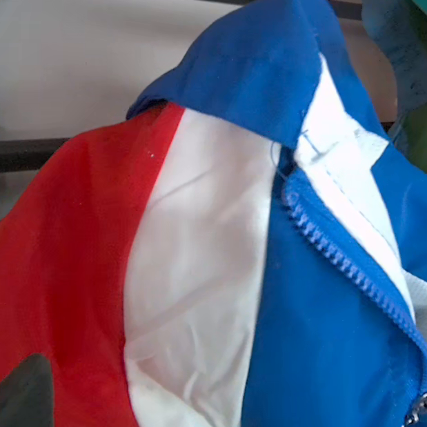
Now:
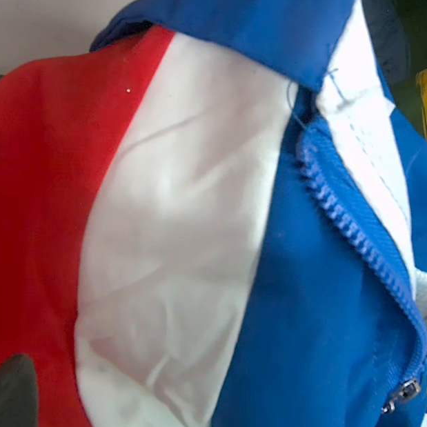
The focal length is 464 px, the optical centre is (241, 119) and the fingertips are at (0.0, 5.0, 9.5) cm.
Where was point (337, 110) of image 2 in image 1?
[312, 162]
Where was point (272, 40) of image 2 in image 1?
[255, 110]
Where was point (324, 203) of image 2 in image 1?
[310, 237]
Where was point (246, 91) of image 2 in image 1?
[242, 150]
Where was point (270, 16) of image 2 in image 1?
[254, 91]
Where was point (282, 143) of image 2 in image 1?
[271, 191]
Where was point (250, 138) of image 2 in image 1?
[247, 188]
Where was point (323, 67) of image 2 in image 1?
[297, 129]
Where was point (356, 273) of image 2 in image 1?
[351, 295]
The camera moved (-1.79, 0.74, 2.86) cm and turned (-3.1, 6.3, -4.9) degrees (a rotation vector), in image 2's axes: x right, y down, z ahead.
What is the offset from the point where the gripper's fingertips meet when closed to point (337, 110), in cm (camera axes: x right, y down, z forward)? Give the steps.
Match in image 1: (312, 162)
Lens distortion: small
Corrected for the turn = (312, 162) rotated by (3.1, -6.3, 4.9) degrees = (258, 140)
Parallax in x = 258 - 337 = -79 px
Pixels from centre = 258 - 241 = 17 px
Depth = (focal length × move right - pixels from centre × move ahead) / parallax = (464 × (-1.79) - 17 × 2.86) / (-79) = (-830.56 - 48.62) / (-79) = -879.18 / (-79) = 11.1 cm
Right of the camera = (x - centre x) × depth / focal length = (337 - 241) × 11.1 / 464 = 2.3 cm
Down from the camera = (y - centre y) × depth / focal length = (110 - 119) × 11.1 / 464 = -0.2 cm
Offset = (right, down, depth) - fingertips = (2.3, -0.2, 11.1) - (0.0, 5.0, 9.5) = (2.3, -5.2, 1.6) cm
Is that point where the fingertips would close? no
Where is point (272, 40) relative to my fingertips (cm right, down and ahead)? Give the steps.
Match in image 1: (255, 110)
Lens distortion: small
Corrected for the turn = (255, 110) rotated by (3.1, -6.3, 4.9) degrees = (206, 84)
Parallax in x = 206 - 272 = -66 px
Pixels from centre = 206 - 241 = -35 px
Depth = (focal length × move right - pixels from centre × move ahead) / parallax = (464 × (-1.79) - (-35) × 2.86) / (-66) = (-830.56 - (-100.1)) / (-66) = -730.46 / (-66) = 11.1 cm
Right of the camera = (x - centre x) × depth / focal length = (272 - 241) × 11.1 / 464 = 0.7 cm
Down from the camera = (y - centre y) × depth / focal length = (40 - 119) × 11.1 / 464 = -1.9 cm
Offset = (right, down, depth) - fingertips = (0.7, -1.9, 11.1) - (0.0, 5.0, 9.5) = (0.7, -6.9, 1.6) cm
Is that point where the fingertips would close? no
